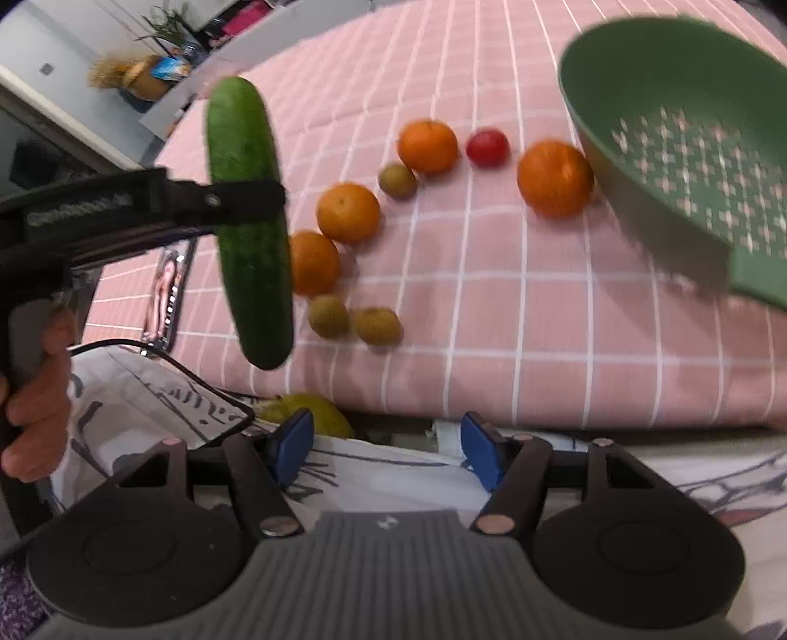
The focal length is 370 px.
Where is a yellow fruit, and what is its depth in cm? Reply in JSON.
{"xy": [375, 325], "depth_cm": 21.2}
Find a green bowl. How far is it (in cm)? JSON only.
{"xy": [681, 198], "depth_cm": 16.4}
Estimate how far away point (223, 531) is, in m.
0.051
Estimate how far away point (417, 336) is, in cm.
21.8
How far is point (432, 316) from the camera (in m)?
0.217
